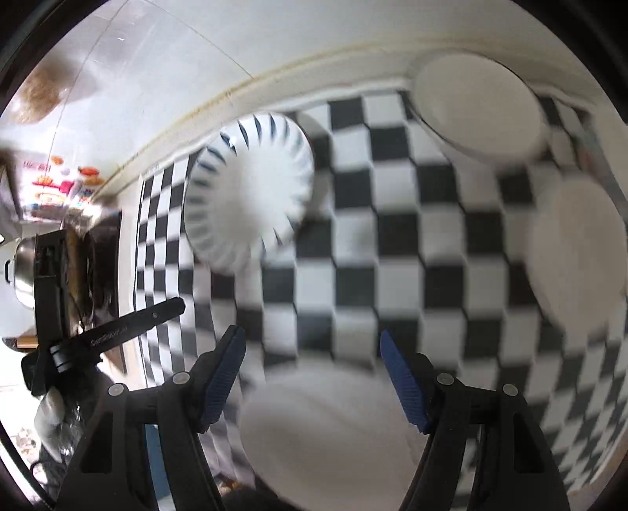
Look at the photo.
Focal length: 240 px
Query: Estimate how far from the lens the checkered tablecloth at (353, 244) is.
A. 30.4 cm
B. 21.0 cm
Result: B
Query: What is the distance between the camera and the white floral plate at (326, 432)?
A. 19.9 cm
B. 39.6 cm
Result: A
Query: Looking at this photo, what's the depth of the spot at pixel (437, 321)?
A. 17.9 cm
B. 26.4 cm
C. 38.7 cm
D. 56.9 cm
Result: A
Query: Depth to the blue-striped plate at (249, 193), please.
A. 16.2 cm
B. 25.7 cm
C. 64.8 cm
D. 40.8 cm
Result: B
